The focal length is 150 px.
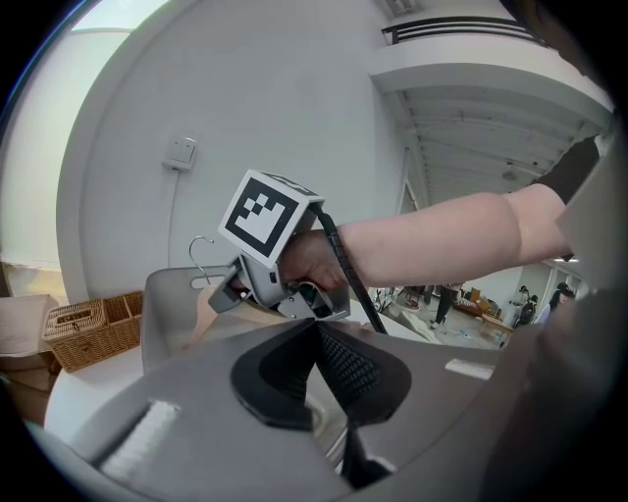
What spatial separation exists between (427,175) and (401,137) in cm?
159.7

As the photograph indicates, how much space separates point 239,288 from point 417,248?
0.605 feet

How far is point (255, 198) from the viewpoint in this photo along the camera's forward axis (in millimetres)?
114

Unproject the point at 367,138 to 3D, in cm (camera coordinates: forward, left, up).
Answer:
(90.9, -39.9, 81.5)

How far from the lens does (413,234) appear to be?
0.398 ft

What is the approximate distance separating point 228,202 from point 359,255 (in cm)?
49.0

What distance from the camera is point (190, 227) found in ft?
1.273

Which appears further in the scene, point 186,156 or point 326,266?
point 186,156

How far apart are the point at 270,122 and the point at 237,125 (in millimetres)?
132

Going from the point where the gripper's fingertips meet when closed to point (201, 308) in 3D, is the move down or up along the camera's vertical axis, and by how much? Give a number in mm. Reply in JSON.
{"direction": "down", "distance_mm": 39}

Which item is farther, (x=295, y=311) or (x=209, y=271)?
(x=209, y=271)

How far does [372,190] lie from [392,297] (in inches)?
105.41

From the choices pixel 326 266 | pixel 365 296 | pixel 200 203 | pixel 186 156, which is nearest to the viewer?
pixel 365 296

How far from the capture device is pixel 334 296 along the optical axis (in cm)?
15.6

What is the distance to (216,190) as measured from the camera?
413 millimetres

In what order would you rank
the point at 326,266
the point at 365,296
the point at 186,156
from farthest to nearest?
the point at 186,156, the point at 326,266, the point at 365,296

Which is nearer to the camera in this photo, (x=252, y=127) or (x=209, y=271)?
(x=209, y=271)

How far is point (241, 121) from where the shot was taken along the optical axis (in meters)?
0.383

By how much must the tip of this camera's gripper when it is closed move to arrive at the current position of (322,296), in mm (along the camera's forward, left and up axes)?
(41, -2, 3)

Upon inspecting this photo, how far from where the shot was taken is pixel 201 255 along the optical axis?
1.426ft

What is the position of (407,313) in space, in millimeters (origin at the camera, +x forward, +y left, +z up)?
(2334, -1738, -1191)

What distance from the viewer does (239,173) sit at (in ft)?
1.469

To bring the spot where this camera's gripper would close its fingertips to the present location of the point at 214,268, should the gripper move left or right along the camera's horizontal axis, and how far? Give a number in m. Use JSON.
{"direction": "left", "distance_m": 0.243}

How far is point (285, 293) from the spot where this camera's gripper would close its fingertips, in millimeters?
39

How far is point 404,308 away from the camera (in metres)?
2.528

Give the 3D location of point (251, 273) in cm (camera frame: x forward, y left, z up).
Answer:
(12.5, 5.4, -2.1)

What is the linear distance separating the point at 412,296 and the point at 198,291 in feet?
14.964
